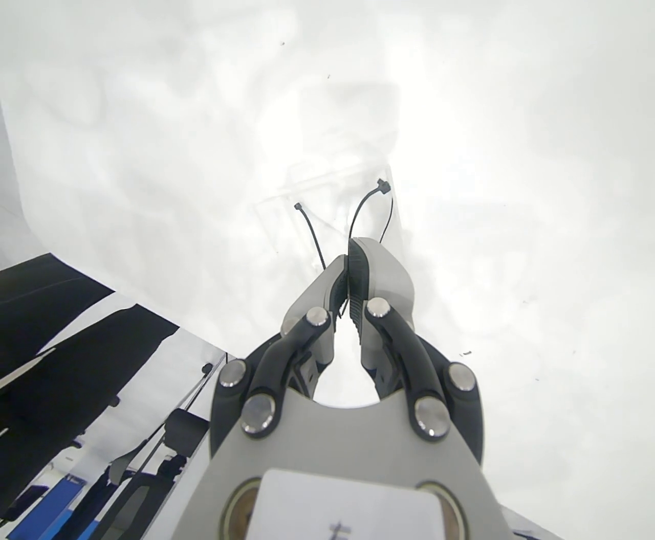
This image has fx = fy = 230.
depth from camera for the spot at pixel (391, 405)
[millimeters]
62 mm.
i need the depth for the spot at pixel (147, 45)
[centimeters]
15.6 cm.
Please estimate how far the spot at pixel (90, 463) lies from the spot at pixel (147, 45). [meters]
4.502 m.
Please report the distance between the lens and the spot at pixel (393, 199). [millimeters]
174 mm.
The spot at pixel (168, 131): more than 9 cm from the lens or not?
Yes.
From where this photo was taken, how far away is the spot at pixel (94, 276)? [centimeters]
26.9 cm.
